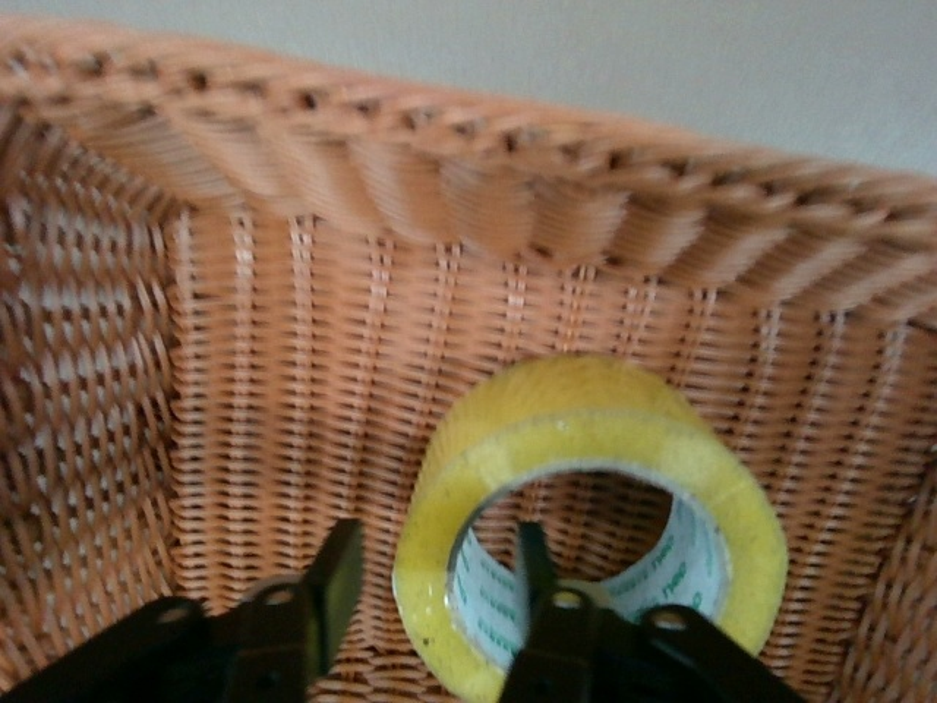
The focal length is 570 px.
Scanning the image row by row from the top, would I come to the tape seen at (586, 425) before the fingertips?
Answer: yes
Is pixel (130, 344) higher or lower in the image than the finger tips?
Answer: higher
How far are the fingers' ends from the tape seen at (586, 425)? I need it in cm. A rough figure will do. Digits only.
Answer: 6
